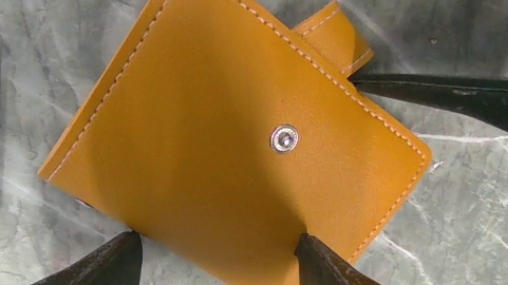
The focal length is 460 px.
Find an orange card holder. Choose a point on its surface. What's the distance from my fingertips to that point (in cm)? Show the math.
Where the fingertips would meet: pixel (218, 242), depth ≈ 14.9 cm
Orange card holder: pixel (227, 148), depth ≈ 13.2 cm
Ahead = object depth - fingertip depth = 13.2 - 14.9 = -1.7 cm
Right of the fingertips ≈ 0.3 cm
Down from the fingertips ≈ -2.9 cm
Straight-line distance = √(ahead² + right² + down²) = √((-1.7)² + 0.3² + (-2.9)²) = 3.4 cm
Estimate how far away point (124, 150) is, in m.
0.126
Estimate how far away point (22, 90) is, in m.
0.134
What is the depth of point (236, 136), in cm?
13.1
